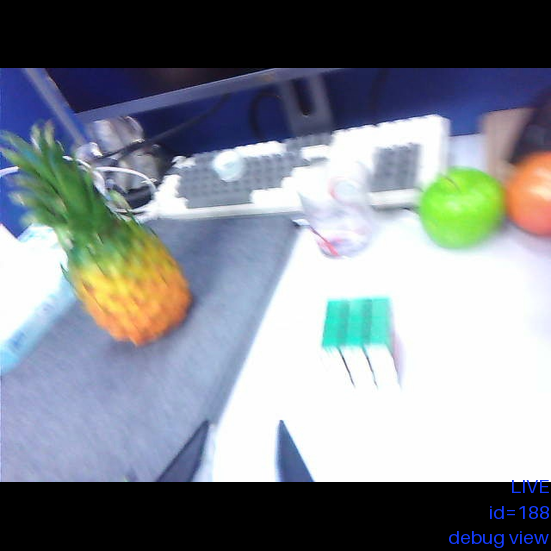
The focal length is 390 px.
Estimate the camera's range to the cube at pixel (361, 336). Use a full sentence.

The camera's distance to the cube at pixel (361, 336) comes out to 12.1 in.

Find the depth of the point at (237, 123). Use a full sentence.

The range from the camera to the point at (237, 123) is 26.1 in.

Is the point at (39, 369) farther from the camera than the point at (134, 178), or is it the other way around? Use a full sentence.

Of the point at (39, 369) and the point at (134, 178), the one farther from the camera is the point at (134, 178).

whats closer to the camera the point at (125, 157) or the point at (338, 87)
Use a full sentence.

In the depth comparison of the point at (125, 157) and the point at (338, 87), the closer one is the point at (338, 87).

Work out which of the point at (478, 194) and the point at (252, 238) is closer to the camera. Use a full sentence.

Looking at the point at (478, 194) and the point at (252, 238), the camera sits closer to the point at (478, 194).

